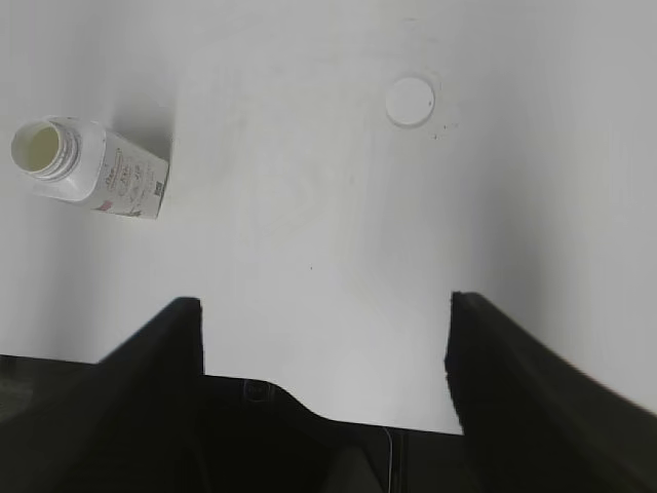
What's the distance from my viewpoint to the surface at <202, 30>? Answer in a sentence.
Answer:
The surface at <202, 30> has a depth from the camera of 44.7 centimetres.
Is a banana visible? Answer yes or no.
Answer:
No
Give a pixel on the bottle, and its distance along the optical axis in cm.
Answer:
<91, 169>, 34.4 centimetres
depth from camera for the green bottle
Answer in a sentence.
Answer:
I can't find the green bottle in this picture.
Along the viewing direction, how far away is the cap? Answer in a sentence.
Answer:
From where the picture was taken, the cap is about 40.9 centimetres away.
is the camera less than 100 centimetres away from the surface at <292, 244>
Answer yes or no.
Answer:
Yes
